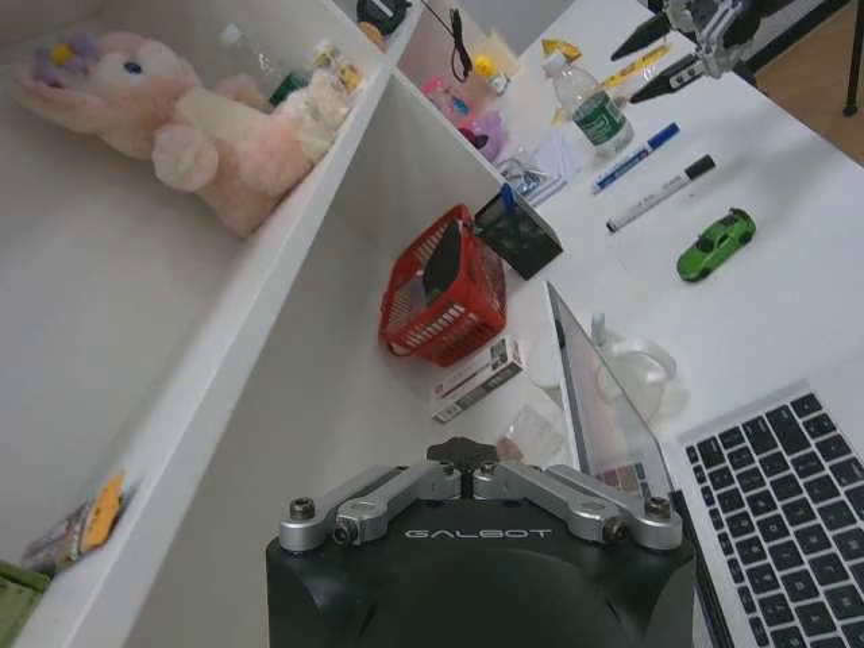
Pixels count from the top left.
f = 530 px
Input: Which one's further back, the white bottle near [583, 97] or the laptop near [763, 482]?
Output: white bottle
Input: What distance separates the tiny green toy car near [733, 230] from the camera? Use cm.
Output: 51.6
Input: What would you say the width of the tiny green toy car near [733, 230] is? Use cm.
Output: 3.5
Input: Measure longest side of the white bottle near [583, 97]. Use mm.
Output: 173
